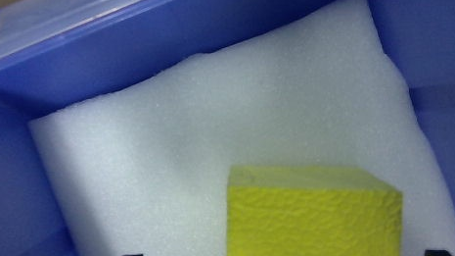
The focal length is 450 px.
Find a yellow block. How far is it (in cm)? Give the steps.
Position in the image: (315, 231)
Endpoints: (227, 250), (398, 252)
Span in pixels = √((398 − 227)² + (252 − 250)²) = 171 px
Actual span ≈ 5.9 cm
Distance from the camera = focal length × actual span / span in pixels = 450 × 5.9 / 171 = 15.5 cm
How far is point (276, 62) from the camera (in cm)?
21.3
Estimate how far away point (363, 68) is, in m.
0.212
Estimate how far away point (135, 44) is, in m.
0.195
